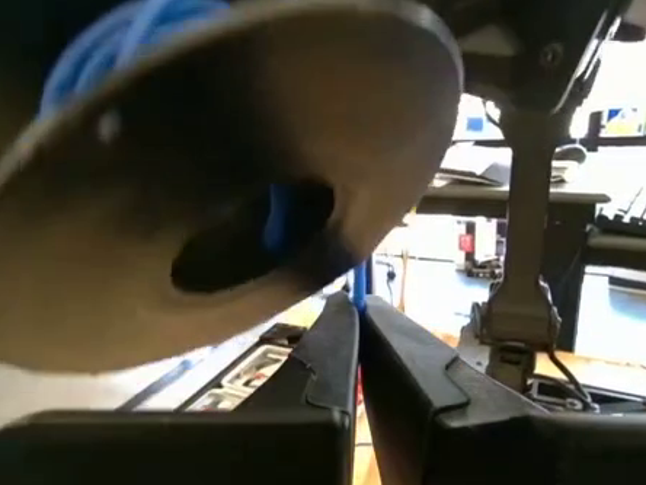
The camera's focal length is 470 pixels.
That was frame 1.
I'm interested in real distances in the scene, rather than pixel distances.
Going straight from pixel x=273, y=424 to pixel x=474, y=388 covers 38 mm.
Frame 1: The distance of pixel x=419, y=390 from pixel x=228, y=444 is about 35 mm.
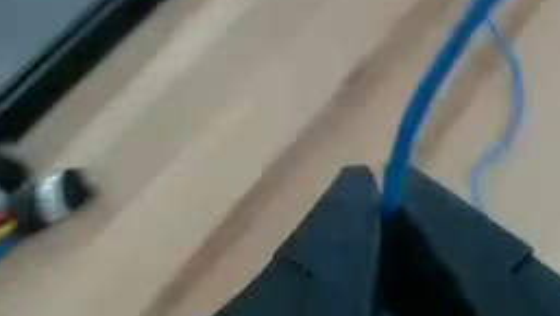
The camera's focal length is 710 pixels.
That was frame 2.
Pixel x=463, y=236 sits 80 mm from the camera.
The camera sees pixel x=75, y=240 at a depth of 351 mm.
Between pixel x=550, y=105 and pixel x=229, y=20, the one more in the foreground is pixel x=550, y=105.
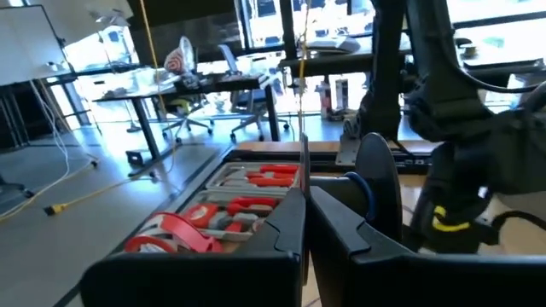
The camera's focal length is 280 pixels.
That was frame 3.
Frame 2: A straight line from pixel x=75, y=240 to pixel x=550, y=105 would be 232 mm long.
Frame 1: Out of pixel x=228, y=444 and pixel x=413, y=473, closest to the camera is pixel x=228, y=444.
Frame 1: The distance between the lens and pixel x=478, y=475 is 45 mm.
